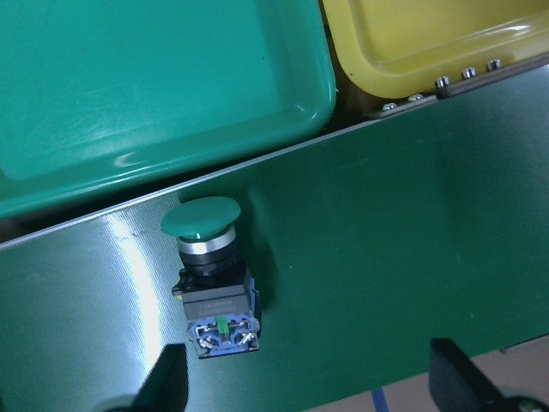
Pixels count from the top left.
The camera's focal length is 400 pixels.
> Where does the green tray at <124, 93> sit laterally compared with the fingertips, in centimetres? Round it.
11 cm left
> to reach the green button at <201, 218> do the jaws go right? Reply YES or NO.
NO
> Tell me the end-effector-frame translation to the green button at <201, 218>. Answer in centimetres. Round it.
5 cm left; 5 cm up; 3 cm forward
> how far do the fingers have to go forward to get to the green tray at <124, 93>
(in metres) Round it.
about 0.12 m
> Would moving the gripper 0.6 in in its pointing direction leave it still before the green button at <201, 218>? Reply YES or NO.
YES
